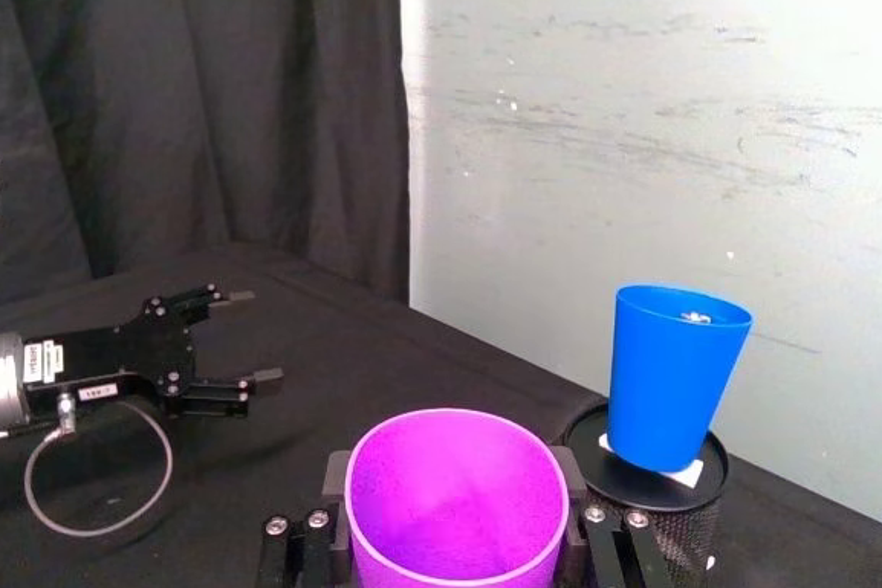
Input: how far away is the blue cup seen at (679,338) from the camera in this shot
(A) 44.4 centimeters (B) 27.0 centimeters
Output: B
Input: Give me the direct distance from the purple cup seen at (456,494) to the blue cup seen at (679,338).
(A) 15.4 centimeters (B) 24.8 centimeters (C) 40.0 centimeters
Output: A
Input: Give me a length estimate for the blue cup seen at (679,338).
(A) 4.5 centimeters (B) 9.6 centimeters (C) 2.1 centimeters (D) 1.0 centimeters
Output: B
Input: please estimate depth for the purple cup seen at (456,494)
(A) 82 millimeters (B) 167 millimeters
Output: B
